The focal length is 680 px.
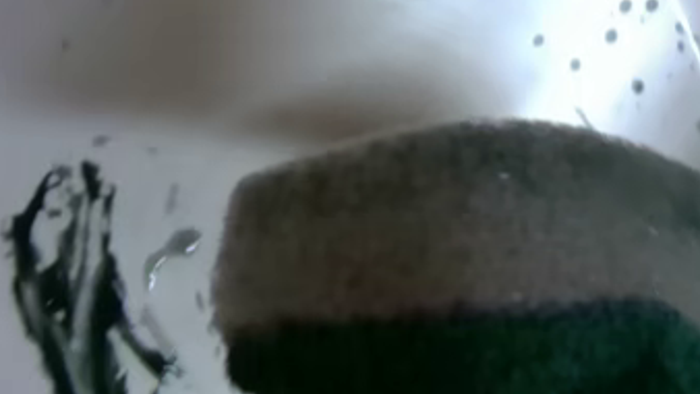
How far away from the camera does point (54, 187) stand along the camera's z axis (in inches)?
5.00

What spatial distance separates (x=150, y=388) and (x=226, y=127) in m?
0.056

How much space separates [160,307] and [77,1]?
2.24 inches

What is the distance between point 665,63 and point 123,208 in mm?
106

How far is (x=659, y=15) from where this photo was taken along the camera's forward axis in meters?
0.122

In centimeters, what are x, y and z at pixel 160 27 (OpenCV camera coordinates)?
(-3.1, -2.8, 11.8)

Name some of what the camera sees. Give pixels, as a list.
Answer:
- grey-and-dark-green sponge [481, 303]

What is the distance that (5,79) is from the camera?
0.393 ft

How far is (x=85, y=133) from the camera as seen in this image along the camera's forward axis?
12.4 centimetres

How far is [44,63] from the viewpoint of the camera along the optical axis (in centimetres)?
11.9

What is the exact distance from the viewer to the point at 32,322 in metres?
0.136

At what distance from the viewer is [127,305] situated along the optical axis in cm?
13.6

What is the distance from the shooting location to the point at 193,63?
12.1 centimetres

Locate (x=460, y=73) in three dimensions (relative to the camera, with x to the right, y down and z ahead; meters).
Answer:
(0.021, -0.023, 0.125)
